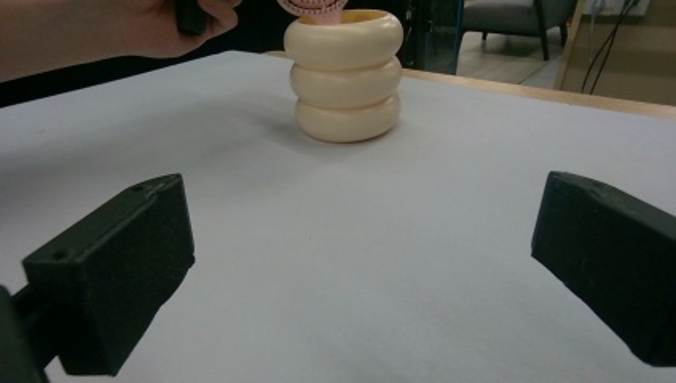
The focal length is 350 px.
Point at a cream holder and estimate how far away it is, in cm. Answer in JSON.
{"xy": [343, 75], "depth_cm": 28.2}
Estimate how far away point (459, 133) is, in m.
0.32
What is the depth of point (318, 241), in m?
0.21
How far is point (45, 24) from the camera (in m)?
0.24
